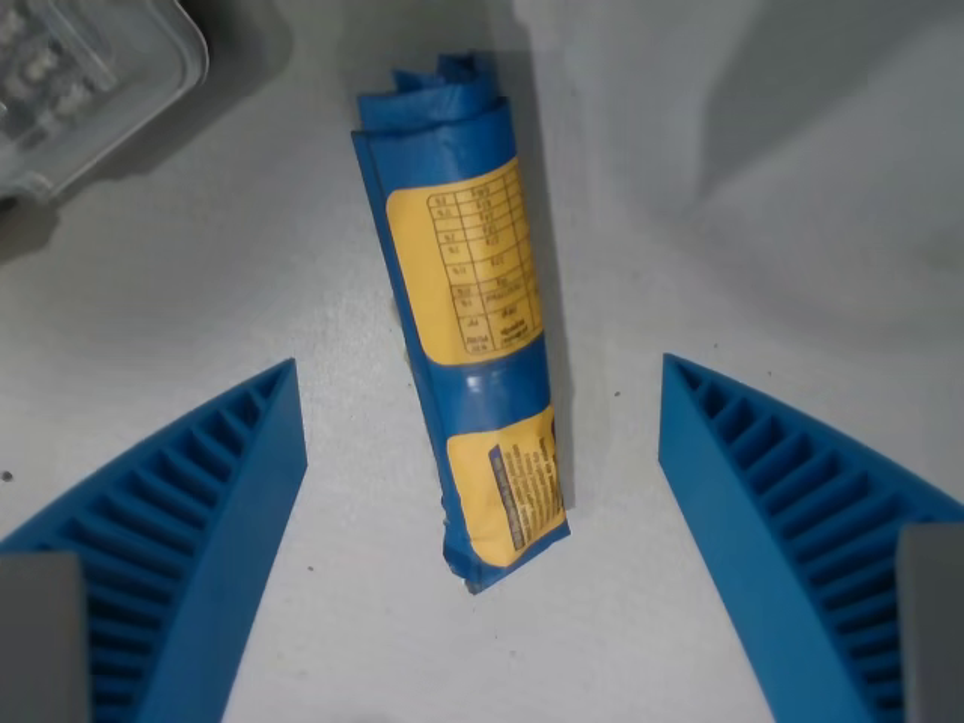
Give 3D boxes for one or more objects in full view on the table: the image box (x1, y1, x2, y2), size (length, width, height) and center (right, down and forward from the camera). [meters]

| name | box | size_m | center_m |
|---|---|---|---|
| blue folded snack wrapper | [352, 54, 569, 592] | [0.146, 0.038, 0.029] | [-0.002, -0.006, 0.253] |

